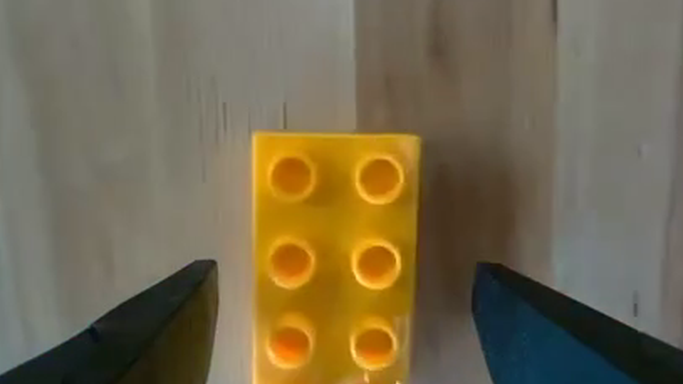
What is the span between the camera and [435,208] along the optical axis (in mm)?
124

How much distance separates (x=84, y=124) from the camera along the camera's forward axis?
0.383 feet

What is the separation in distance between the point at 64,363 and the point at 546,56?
10.9cm

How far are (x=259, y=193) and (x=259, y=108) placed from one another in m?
0.028

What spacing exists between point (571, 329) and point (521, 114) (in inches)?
2.24

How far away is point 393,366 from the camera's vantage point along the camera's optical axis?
10.3 centimetres

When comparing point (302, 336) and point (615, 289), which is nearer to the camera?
point (302, 336)

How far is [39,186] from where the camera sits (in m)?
0.118

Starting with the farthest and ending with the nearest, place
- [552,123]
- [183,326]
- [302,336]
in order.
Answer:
[552,123] > [302,336] > [183,326]

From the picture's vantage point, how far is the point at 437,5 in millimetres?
118

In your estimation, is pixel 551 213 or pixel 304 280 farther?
pixel 551 213

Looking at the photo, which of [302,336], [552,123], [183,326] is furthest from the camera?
[552,123]

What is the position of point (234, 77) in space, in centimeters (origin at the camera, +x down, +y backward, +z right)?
(-2.5, -11.7, -2.4)

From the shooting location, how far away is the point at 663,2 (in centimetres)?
12.1

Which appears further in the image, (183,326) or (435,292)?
(435,292)

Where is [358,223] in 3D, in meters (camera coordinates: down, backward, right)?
(0.006, -0.100, 0.003)

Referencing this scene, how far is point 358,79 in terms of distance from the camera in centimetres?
11.9

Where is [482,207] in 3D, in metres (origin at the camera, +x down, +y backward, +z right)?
(0.003, -0.124, 0.031)

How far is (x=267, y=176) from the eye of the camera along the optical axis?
0.097 metres

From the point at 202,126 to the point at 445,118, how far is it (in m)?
0.054

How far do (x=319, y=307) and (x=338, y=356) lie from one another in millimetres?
10

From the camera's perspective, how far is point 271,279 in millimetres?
99

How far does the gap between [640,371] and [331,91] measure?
0.078 meters
